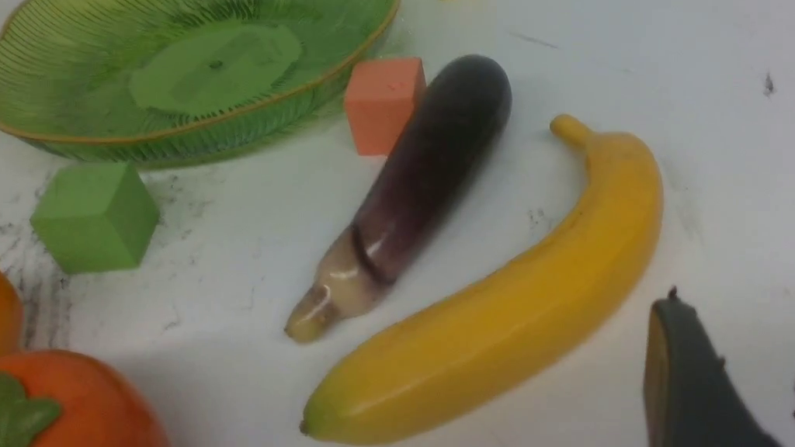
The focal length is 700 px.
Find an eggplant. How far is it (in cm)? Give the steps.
Pixel: (457, 122)
Endpoints: (371, 186), (437, 227)
Apparent size = sqrt((437 - 371)**2 + (227 - 186)**2) = 78 px
Real size ~ 3.4 cm
Distance from the camera = focal length * real size / apparent size = 700 * 3.4 / 78 = 30.5 cm
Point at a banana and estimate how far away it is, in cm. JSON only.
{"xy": [447, 358], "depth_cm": 23.4}
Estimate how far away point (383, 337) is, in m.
0.247
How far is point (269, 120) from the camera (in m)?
0.356
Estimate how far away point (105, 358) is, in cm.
29.3
